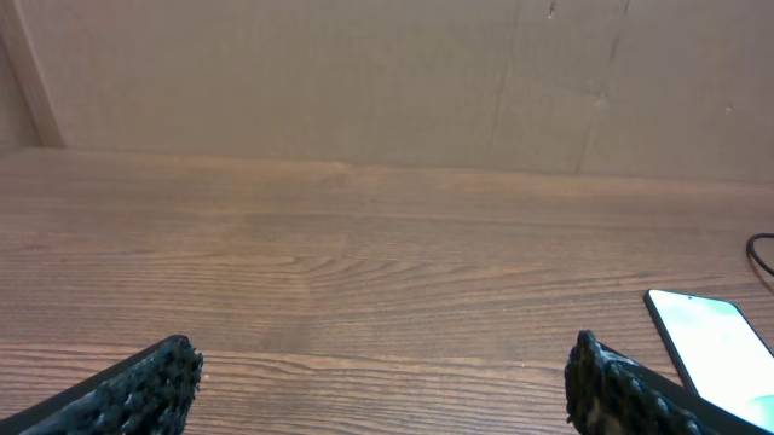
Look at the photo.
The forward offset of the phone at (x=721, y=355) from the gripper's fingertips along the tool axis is 0.16 meters.
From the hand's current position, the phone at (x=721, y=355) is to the right.
